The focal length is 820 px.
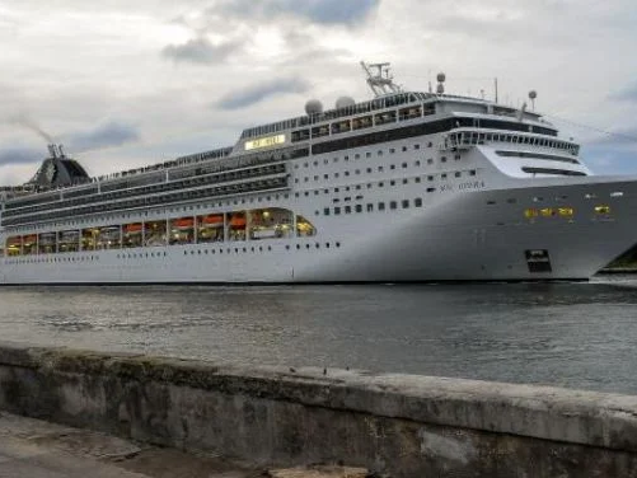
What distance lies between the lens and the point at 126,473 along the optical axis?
5688mm

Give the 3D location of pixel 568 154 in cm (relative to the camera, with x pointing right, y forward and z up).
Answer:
(1849, 6112, 625)

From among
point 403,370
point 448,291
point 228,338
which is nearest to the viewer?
point 403,370

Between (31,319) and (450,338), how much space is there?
24238 mm

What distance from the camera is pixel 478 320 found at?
3101 centimetres

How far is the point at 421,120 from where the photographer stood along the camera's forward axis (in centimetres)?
5881

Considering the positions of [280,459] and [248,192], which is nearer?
[280,459]

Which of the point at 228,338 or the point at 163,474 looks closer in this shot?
the point at 163,474

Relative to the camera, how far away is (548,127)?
61.9m

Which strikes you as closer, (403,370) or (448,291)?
(403,370)

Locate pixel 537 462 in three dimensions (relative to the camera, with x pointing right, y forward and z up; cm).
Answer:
(113, 428, -116)

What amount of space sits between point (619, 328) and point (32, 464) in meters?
25.5

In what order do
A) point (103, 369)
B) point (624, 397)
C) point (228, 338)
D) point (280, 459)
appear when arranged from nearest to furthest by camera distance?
point (624, 397) < point (280, 459) < point (103, 369) < point (228, 338)

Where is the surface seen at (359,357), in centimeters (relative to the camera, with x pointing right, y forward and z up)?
(109, 2195, -318)

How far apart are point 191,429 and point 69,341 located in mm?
23518

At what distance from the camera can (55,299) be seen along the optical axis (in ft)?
210

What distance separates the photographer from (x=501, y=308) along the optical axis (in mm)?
36607

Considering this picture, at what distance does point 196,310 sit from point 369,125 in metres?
26.8

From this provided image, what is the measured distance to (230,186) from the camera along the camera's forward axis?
74.0 meters

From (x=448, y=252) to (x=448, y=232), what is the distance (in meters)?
1.56

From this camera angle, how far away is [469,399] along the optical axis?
15.0 feet

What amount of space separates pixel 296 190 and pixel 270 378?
62227 mm

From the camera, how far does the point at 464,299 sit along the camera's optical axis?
4269cm
